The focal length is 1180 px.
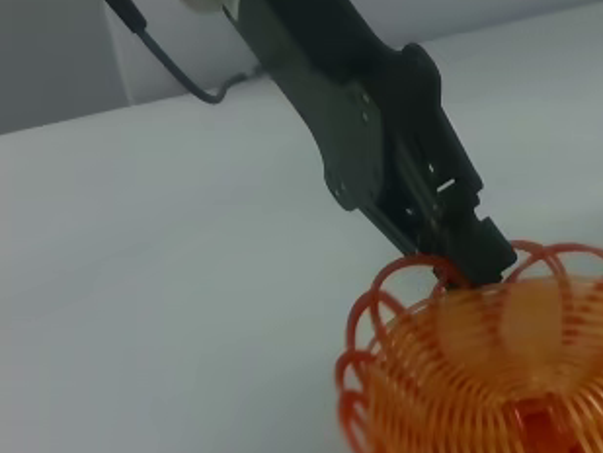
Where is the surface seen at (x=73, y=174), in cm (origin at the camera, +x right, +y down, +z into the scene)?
(-13.3, -3.0, 71.5)

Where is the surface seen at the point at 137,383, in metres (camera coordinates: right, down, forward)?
(-0.063, 0.060, 0.457)

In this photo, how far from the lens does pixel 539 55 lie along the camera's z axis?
0.789 meters

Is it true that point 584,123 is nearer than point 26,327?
No

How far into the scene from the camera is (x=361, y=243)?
547 mm

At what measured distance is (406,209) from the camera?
40.6cm

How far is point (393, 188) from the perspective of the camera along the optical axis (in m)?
0.400

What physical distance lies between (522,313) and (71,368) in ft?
0.612

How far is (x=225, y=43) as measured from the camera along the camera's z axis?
0.831m

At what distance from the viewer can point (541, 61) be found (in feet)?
2.537

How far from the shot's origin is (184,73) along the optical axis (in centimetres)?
83.2

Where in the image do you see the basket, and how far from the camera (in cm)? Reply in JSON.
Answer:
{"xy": [582, 452], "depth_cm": 34.9}

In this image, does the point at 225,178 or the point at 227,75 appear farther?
the point at 227,75

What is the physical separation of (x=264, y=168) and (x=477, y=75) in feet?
0.592

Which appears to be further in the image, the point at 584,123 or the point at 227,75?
the point at 227,75

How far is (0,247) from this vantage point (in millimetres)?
621

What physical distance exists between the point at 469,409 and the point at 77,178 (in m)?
0.389

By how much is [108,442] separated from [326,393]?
0.258 ft
